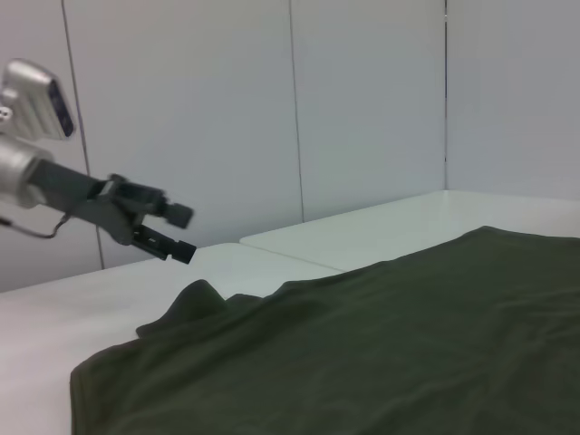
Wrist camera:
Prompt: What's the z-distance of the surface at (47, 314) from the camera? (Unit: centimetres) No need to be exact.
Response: 64 cm

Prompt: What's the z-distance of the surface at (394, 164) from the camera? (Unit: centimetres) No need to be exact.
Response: 123 cm

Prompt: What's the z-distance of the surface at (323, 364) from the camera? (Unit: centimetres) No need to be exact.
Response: 46 cm

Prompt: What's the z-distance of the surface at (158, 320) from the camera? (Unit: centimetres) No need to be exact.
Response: 58 cm

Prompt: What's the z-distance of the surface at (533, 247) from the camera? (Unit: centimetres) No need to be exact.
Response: 79 cm

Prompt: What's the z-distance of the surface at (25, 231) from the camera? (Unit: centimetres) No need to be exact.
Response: 81 cm

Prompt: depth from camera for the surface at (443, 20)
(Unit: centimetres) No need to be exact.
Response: 123 cm

